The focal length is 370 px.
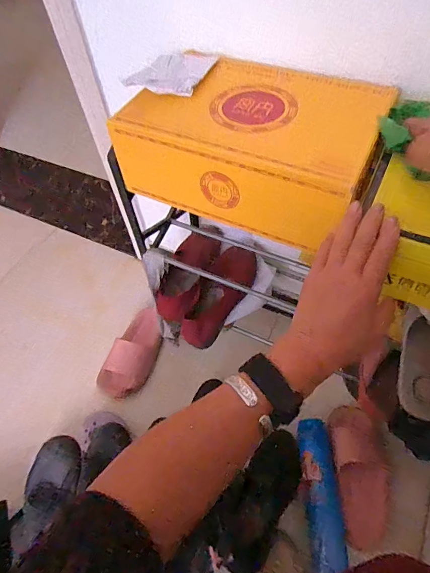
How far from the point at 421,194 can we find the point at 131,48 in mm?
600

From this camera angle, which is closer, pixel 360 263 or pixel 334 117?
pixel 360 263

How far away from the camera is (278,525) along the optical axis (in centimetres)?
70.8

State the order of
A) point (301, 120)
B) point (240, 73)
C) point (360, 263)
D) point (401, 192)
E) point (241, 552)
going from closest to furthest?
point (360, 263) → point (401, 192) → point (301, 120) → point (240, 73) → point (241, 552)

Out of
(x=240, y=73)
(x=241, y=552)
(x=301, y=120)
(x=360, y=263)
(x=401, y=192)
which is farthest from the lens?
(x=241, y=552)

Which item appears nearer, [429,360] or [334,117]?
[334,117]

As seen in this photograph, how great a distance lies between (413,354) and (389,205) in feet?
0.80

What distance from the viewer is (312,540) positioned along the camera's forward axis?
0.69 m

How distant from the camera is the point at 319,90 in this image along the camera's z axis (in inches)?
18.74

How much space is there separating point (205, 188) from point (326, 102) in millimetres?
183

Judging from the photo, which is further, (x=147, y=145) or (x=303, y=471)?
(x=303, y=471)

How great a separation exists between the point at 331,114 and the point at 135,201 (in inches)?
23.24

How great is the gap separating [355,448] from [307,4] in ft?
2.93

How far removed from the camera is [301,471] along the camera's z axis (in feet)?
2.45

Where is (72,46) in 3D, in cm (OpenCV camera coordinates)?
(-25.0, -42.3, 65.7)

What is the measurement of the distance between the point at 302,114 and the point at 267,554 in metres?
0.74

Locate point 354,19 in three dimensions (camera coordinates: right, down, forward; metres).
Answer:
(0.269, -0.515, 0.722)

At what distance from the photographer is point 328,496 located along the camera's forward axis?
72.4 cm

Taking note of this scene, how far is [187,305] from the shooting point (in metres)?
0.74

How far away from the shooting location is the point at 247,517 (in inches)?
28.25

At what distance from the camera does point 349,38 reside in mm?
740

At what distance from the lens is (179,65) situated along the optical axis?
52.9 centimetres

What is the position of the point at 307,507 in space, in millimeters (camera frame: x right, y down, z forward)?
(178, 424, 715)
